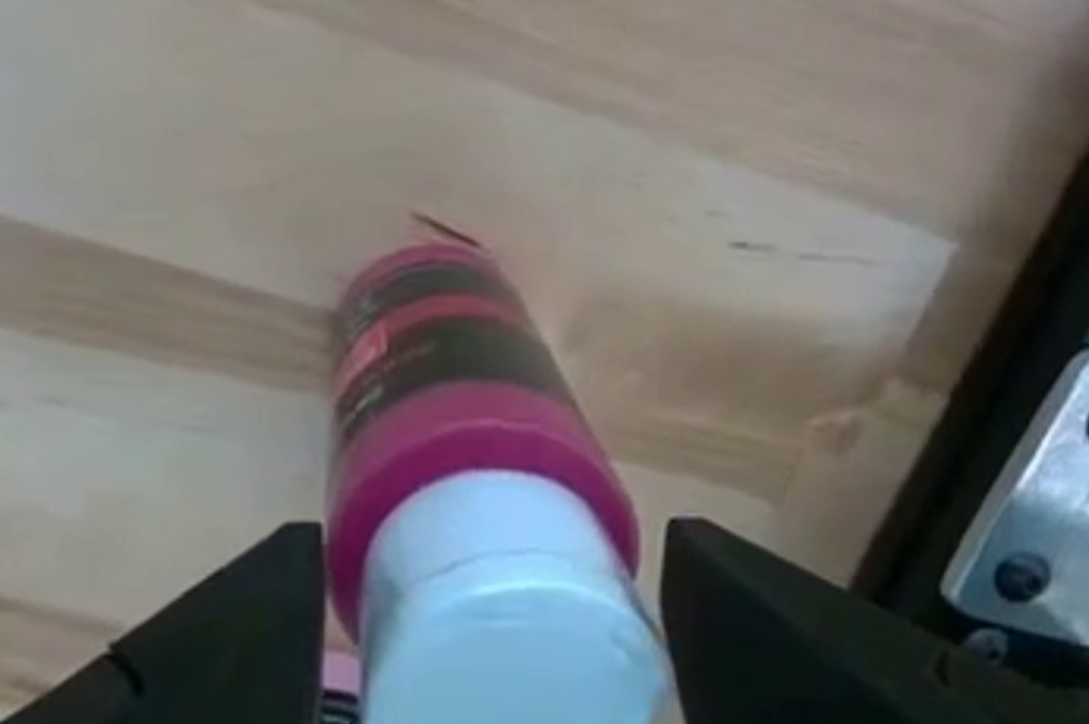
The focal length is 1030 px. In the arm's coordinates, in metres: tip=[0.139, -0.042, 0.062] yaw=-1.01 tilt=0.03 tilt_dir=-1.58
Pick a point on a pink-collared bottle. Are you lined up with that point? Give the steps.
Pink-collared bottle: at (483, 543)
Where the gripper would land: (521, 572)
Gap right in the picture ~ -0.006 m
Gap up in the picture ~ 0.013 m
Picture right, in the arm's axes = (cos(yaw), sin(yaw)) = (cos(-1.01), sin(-1.01)) = (0.532, -0.847)
Picture up, in the arm's axes = (-sin(yaw), cos(yaw)) = (0.847, 0.532)
Move = gap right * picture right + gap up * picture up = -0.006 * (0.532, -0.847) + 0.013 * (0.847, 0.532) = (0.008, 0.012) m
New position = tip + move = (0.139, -0.042) + (0.008, 0.012) = (0.147, -0.030) m
Distance to move = sqrt(0.008**2 + 0.012**2) = 0.014 m
Lined up (within 0.02 m)? 0.014 < 0.02, so yes
